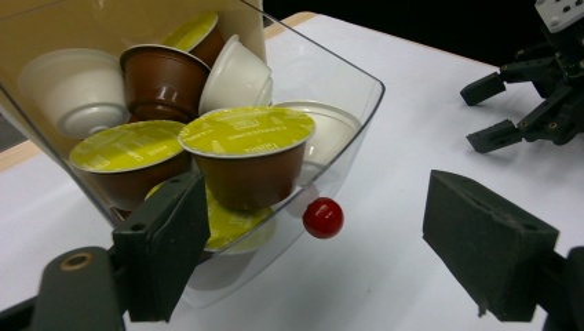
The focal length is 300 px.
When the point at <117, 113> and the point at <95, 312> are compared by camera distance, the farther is the point at <117, 113>.
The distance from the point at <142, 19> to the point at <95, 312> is 8 in.
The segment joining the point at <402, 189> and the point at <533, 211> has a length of 4 in.
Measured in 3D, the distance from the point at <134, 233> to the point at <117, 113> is 5 in.
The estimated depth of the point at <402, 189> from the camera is 11 in.
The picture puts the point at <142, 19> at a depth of 8 in.
